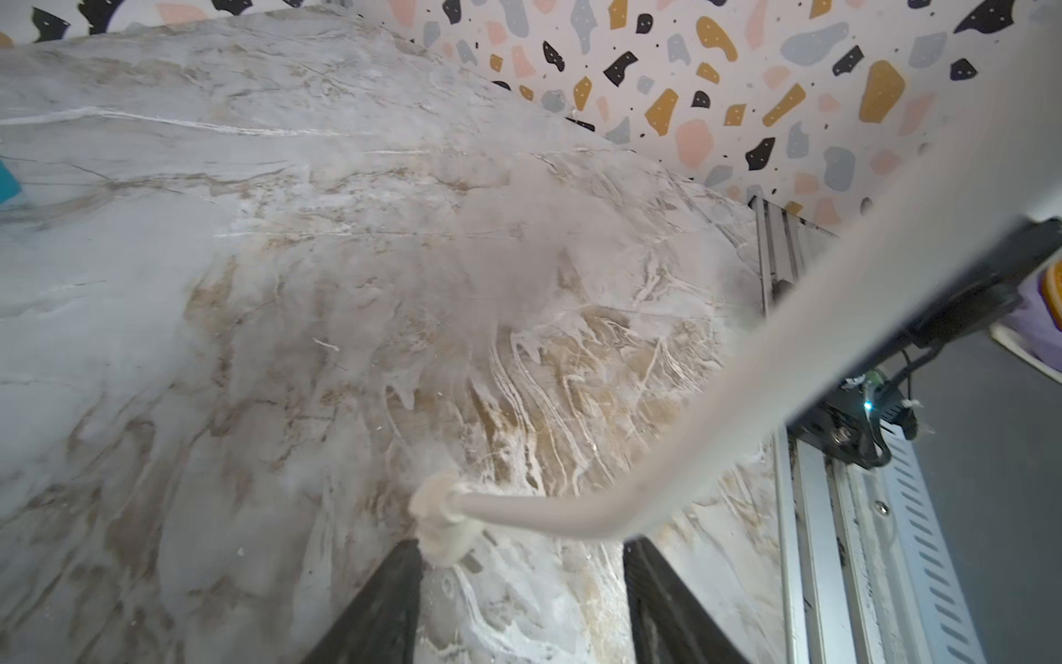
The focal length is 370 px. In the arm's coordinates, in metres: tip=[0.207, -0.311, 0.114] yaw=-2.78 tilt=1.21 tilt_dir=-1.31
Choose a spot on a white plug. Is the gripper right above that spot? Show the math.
White plug: pixel (441, 527)
Going straight down, the gripper lands at: (467, 619)
Error right in the image ~ -0.017 m
Error up in the image ~ 0.036 m
Image right, in the arm's axes = (cos(yaw), sin(yaw)) = (cos(-2.78), sin(-2.78)) = (-0.935, -0.354)
Image up, in the arm's axes = (-sin(yaw), cos(yaw)) = (0.354, -0.935)
Move = error right * image right + error up * image up = -0.017 * (-0.935, -0.354) + 0.036 * (0.354, -0.935) = (0.029, -0.028) m
Target = tip + move = (0.207, -0.311) + (0.029, -0.028) = (0.236, -0.339) m
Distance to move = sqrt(0.029**2 + (-0.028)**2) = 0.040 m
Lined up (within 0.02 m)? 0.040 >= 0.02, so no
